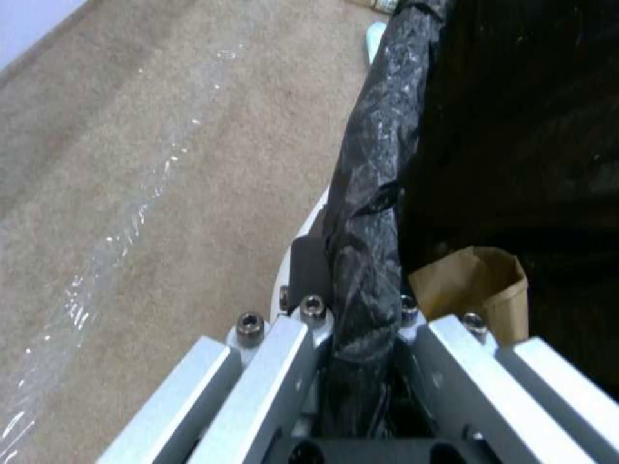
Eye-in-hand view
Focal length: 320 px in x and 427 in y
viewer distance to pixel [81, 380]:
35.8 centimetres
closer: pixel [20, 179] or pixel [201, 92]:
pixel [20, 179]
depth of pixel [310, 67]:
64.2 centimetres
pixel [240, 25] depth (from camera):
64.7 centimetres
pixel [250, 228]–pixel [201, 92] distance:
22.3 centimetres
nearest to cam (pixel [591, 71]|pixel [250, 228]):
pixel [591, 71]
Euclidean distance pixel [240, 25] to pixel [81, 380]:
54.7 centimetres
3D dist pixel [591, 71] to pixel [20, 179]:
61.0 centimetres
